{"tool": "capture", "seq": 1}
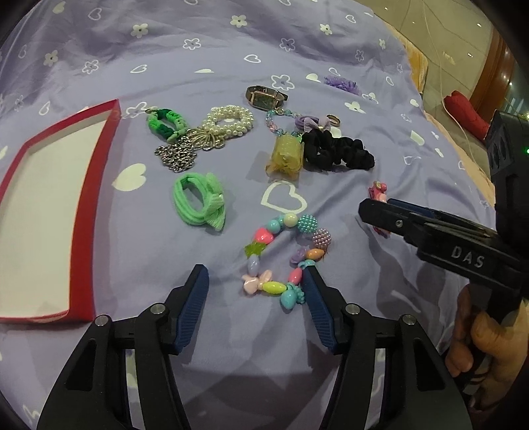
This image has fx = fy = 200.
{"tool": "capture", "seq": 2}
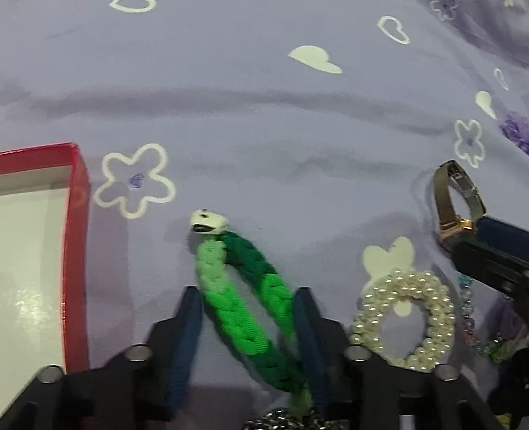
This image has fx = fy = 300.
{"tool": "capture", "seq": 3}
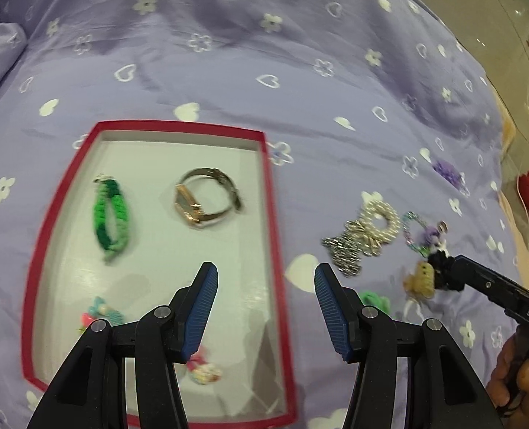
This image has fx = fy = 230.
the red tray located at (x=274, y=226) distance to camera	19.7 centimetres
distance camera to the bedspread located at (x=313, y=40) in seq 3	36.3 centimetres
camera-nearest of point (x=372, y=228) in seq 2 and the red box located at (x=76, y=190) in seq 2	the red box located at (x=76, y=190) in seq 2
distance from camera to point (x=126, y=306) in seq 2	11.6 centimetres
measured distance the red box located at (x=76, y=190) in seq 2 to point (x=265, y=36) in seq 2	16.3 centimetres
